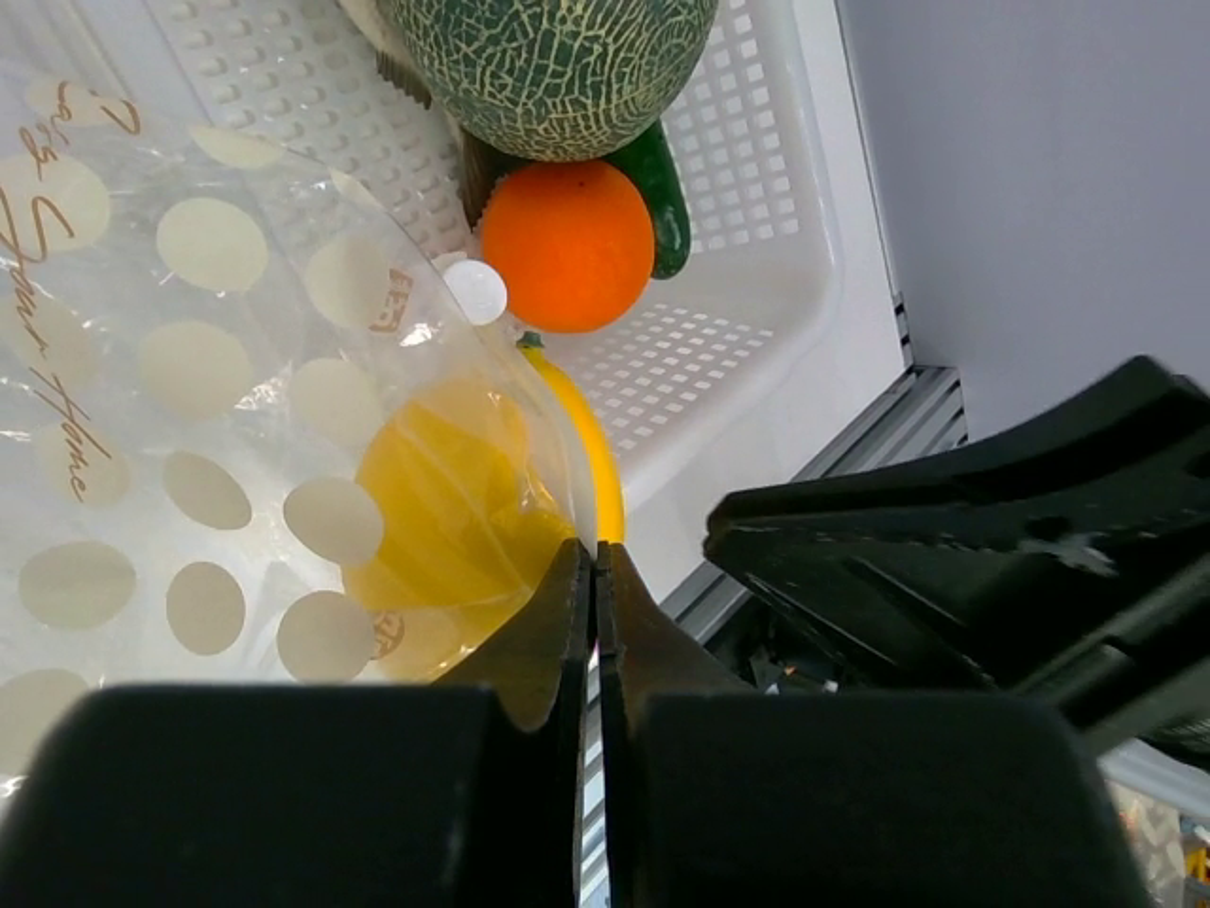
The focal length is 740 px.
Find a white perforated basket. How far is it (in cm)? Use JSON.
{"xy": [278, 70], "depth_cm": 28.5}
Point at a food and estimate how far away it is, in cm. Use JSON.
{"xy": [570, 237], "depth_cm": 29.9}
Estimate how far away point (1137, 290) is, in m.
0.55
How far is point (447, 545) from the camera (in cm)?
15.0
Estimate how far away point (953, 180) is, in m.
0.60
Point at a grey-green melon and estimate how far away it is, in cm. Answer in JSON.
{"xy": [556, 80], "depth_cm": 24.0}
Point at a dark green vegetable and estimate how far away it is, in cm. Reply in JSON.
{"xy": [645, 159], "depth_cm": 34.6}
